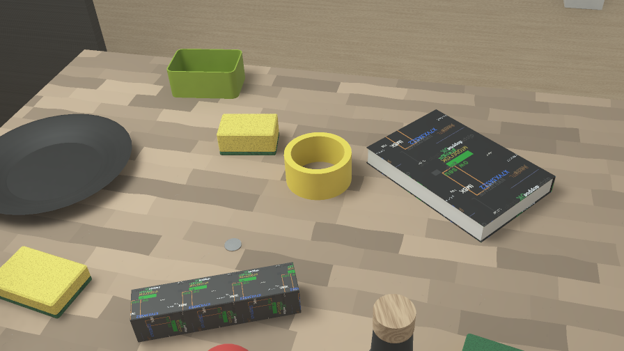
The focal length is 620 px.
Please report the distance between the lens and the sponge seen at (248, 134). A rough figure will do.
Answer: 93 cm
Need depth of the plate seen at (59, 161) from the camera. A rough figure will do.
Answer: 96 cm
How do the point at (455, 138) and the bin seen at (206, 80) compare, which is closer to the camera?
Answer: the point at (455, 138)
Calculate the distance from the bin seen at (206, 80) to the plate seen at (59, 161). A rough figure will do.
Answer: 27 cm
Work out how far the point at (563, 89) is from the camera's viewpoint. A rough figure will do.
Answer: 270 cm
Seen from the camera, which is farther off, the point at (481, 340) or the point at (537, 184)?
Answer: the point at (537, 184)
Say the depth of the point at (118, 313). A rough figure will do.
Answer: 73 cm
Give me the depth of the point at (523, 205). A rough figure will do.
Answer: 83 cm
